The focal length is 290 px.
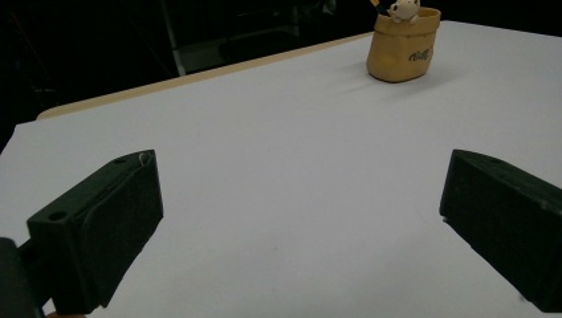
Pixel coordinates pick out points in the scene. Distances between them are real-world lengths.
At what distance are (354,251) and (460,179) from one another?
4.26 inches

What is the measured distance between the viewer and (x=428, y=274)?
0.17 meters

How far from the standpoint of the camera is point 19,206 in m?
0.24

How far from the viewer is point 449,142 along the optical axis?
0.877 ft

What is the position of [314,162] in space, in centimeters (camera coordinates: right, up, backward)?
(3.0, -0.3, -25.8)

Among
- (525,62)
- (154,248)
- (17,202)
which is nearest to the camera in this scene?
(154,248)

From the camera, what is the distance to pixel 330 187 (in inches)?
9.10

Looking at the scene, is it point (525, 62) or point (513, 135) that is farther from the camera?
point (525, 62)

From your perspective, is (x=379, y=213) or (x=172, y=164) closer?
(x=379, y=213)

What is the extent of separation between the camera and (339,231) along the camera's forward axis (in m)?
0.20

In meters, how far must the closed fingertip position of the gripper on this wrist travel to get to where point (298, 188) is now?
0.12

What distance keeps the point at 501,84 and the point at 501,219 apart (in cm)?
37.4

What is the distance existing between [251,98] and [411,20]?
214 mm

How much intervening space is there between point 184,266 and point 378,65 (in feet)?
1.10

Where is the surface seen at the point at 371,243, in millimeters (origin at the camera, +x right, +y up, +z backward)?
(59, -54, -185)

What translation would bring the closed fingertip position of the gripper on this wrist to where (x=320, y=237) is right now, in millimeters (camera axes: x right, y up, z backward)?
(16, -45, -79)

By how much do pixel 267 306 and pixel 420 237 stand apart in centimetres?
10.7

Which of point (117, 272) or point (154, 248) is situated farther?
point (154, 248)

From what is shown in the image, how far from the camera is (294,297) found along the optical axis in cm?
16.0

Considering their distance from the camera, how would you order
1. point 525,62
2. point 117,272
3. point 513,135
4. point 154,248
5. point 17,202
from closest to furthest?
point 117,272 < point 154,248 < point 17,202 < point 513,135 < point 525,62

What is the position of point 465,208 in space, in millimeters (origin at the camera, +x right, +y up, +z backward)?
(56, -15, -86)

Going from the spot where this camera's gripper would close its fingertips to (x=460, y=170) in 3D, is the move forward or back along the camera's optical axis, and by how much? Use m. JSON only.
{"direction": "back", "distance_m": 0.027}

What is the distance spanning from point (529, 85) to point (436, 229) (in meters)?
0.29

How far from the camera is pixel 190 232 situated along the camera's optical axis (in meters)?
0.20

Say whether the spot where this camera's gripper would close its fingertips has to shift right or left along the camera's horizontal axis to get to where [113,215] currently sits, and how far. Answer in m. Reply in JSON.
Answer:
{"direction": "left", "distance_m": 0.049}

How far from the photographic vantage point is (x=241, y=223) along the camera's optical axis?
0.679 ft

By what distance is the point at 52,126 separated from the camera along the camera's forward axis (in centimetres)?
35.3
